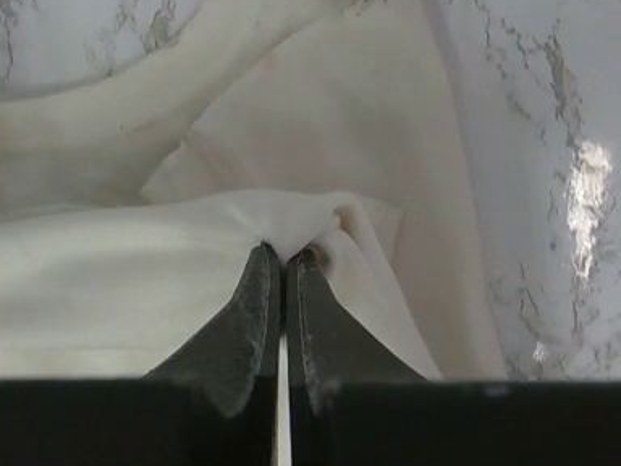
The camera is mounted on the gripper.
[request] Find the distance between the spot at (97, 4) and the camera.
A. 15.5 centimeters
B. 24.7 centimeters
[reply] B
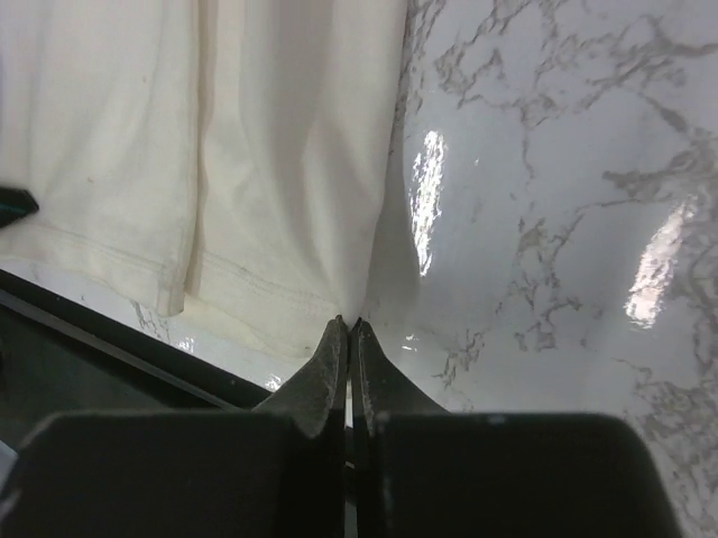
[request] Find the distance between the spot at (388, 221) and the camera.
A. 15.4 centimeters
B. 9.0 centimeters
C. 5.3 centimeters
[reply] A
